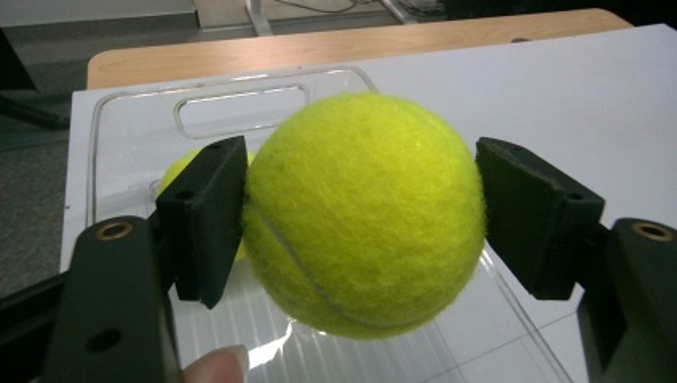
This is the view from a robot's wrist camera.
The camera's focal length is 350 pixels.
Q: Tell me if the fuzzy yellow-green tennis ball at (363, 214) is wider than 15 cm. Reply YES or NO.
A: NO.
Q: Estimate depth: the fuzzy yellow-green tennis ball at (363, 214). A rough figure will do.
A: ~8 cm.
